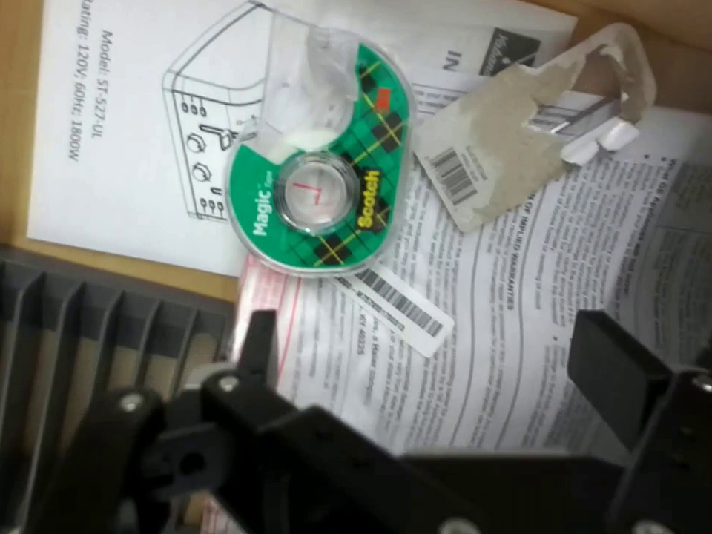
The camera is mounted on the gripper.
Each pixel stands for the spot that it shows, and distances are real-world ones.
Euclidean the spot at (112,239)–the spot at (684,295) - 0.274 meters.
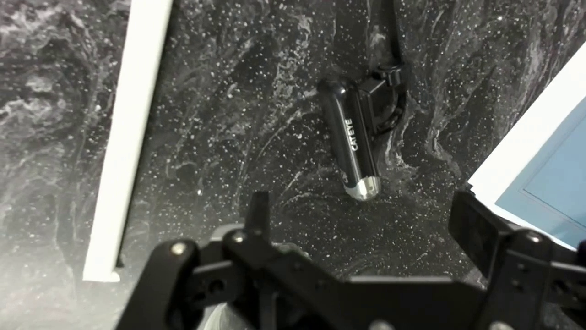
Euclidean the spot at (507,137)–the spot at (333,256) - 0.168 meters.
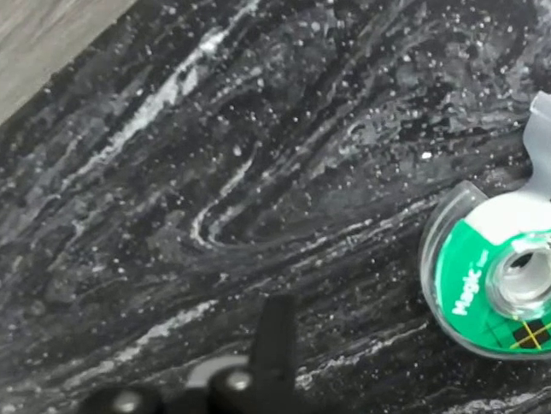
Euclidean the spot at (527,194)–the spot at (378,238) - 0.057 meters.
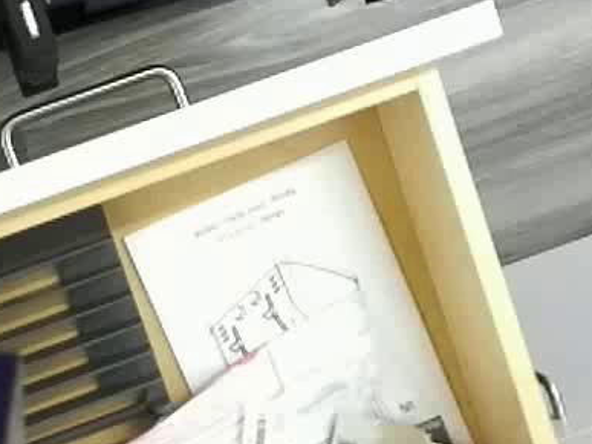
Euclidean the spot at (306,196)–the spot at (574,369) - 0.348 meters.
